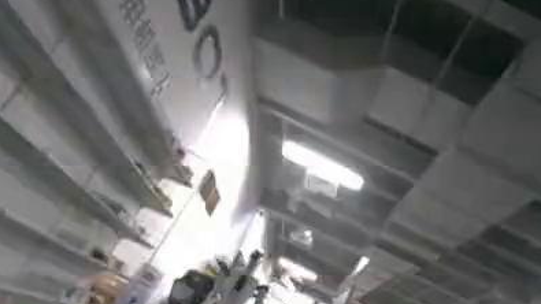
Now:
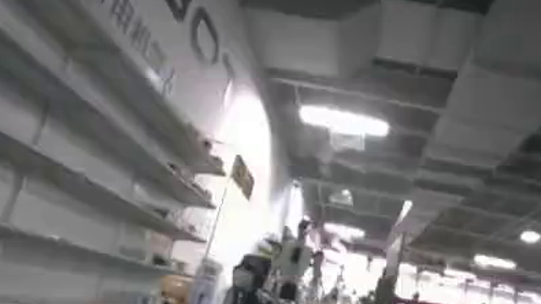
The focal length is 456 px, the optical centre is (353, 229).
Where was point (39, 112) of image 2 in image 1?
[16, 80]
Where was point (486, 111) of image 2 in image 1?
[456, 193]
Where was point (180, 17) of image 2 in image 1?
[189, 28]
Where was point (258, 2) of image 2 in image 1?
[269, 35]
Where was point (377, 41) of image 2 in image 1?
[370, 102]
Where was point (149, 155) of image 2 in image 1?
[119, 149]
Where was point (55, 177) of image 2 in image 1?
[13, 146]
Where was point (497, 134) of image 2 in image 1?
[462, 217]
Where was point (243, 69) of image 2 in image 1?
[237, 91]
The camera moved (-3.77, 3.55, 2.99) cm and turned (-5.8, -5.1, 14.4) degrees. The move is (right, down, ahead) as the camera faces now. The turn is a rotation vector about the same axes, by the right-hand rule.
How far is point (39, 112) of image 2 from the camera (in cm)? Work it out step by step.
In image 1: (16, 80)
Lens distortion: small
Corrected for the turn = (16, 80) rotated by (5.8, 5.1, -14.4) degrees = (36, 121)
Shift in y = 121 - 112 = 9 px, too small to triangulate
Depth by eye: about 218.3 cm
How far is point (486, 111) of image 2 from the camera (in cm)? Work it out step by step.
In image 1: (456, 193)
Lens distortion: small
Corrected for the turn = (456, 193) rotated by (5.8, 5.1, -14.4) degrees = (483, 114)
Shift in x = 483 - 486 = -3 px, too small to triangulate
Depth by eye: about 499.2 cm
